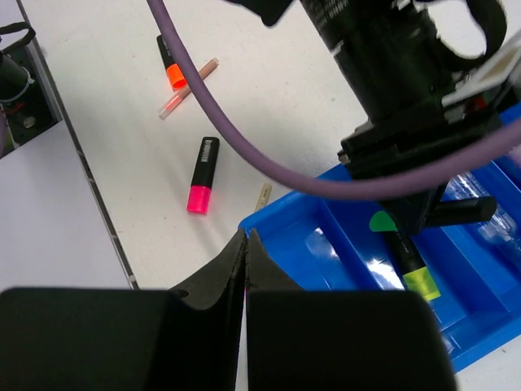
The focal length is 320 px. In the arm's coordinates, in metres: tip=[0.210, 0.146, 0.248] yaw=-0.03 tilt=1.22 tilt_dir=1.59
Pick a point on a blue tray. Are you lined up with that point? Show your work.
Blue tray: at (319, 239)
Going straight down, the gripper lands at: (284, 280)
Gap right in the image ≈ 0.044 m
Gap up in the image ≈ 0.046 m
Image right, in the arm's axes = (cos(yaw), sin(yaw)) = (cos(-0.03), sin(-0.03)) = (1.000, -0.030)
Image up, in the arm's axes = (-sin(yaw), cos(yaw)) = (0.030, 1.000)
Move = gap right · image right + gap up · image up = 0.044 · (1.000, -0.030) + 0.046 · (0.030, 1.000) = (0.045, 0.045) m
Target = tip + move = (0.210, 0.146) + (0.045, 0.045) = (0.255, 0.191) m
Distance to move = √(0.045² + 0.045²) = 0.064 m
Lined up (within 0.02 m)? 0.064 ≥ 0.02, so no
